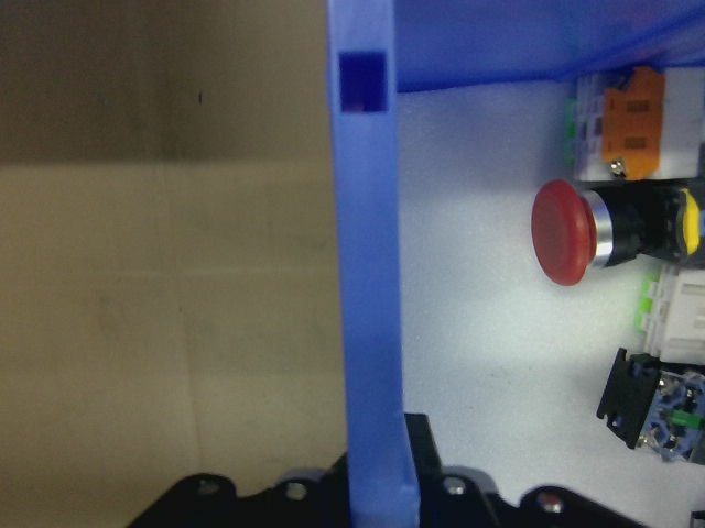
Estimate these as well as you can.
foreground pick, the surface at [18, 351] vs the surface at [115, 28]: surface at [115, 28]
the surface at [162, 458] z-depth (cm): 37.8
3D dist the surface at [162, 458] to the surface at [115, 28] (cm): 29.5
